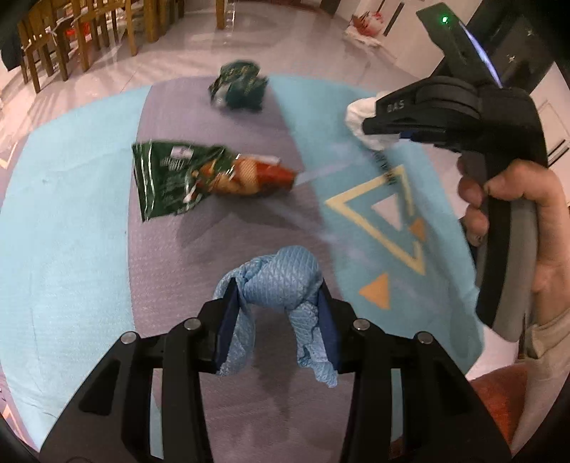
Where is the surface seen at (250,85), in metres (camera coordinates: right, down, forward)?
(-0.025, -0.143, 0.181)

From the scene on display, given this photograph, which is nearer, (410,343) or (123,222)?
(410,343)

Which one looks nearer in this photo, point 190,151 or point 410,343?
point 410,343

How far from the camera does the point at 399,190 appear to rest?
0.227m

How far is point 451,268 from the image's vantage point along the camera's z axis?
8.19 inches

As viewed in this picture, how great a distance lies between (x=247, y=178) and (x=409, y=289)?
0.183 metres

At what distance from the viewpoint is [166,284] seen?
140 millimetres

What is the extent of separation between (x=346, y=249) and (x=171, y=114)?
22.5 centimetres

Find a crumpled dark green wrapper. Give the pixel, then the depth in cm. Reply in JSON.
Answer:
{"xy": [238, 89], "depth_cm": 18.1}

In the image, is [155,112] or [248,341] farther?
[155,112]

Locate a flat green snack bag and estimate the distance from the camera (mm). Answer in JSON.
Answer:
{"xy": [185, 177], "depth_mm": 146}

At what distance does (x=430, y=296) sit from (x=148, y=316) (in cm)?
26.5

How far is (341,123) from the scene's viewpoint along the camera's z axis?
0.813ft

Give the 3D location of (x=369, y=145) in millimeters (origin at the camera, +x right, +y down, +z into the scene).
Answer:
(106, -95, 219)

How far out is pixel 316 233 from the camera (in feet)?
0.594

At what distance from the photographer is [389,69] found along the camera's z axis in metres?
1.246

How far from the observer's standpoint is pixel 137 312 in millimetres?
127

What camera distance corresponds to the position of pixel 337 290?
0.167 metres

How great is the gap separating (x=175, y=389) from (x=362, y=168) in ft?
0.805

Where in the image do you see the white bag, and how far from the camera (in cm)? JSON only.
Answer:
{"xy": [360, 114], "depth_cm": 19.4}

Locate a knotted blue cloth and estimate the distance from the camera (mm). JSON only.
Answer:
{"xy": [281, 281], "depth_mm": 104}
